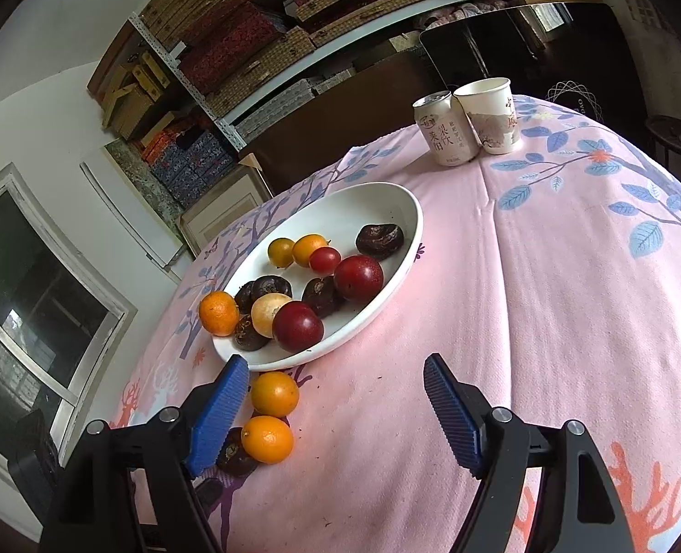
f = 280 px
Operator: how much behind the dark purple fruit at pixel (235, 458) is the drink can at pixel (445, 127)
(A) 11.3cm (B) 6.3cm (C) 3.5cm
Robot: A
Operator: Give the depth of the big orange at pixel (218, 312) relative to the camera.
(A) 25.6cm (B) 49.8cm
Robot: A
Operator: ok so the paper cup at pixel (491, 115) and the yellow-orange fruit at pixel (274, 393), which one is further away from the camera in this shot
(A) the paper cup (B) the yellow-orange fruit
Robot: A
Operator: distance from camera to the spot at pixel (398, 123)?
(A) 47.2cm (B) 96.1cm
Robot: B
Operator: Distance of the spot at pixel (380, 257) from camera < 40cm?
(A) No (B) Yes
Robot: B
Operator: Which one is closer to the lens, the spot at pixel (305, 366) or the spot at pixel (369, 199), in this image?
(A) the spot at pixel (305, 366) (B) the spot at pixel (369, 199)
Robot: A
